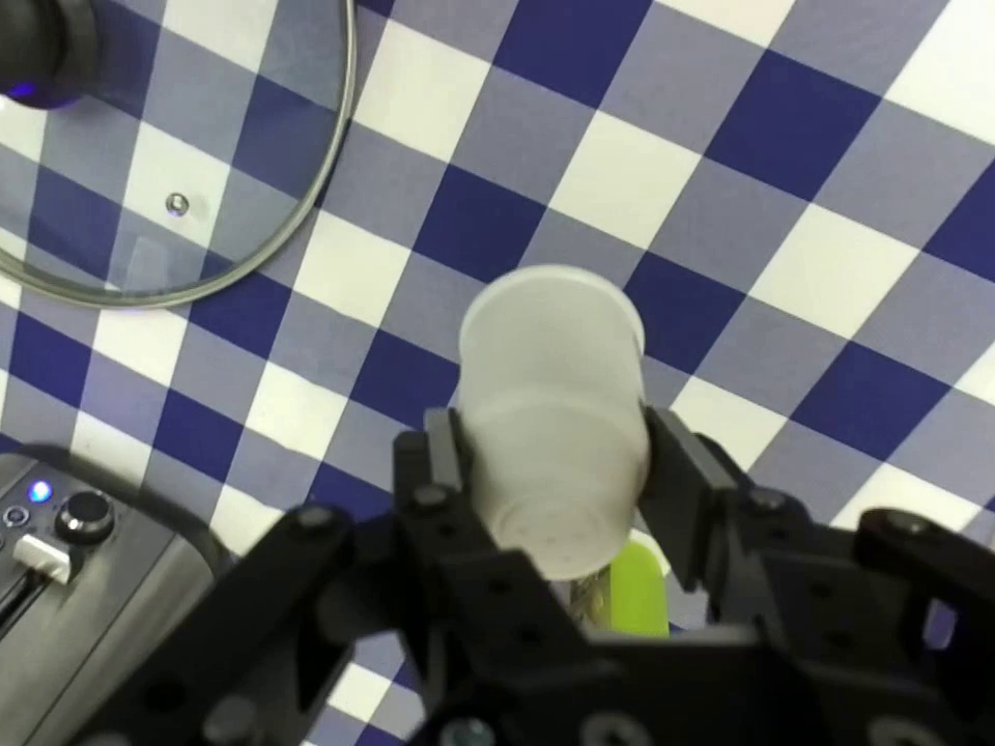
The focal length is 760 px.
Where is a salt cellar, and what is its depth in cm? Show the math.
Pixel: (555, 414)
Opposite edges: (462, 429), (644, 419)
Apparent size = sqrt((644 - 462)^2 + (429 - 419)^2) = 182 px
Actual size ≈ 3.7 cm
Distance from the camera = focal length * actual size / apparent size = 760 * 3.7 / 182 = 15.5 cm
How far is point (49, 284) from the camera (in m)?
0.374
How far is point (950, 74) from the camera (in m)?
0.261
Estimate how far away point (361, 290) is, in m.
0.346
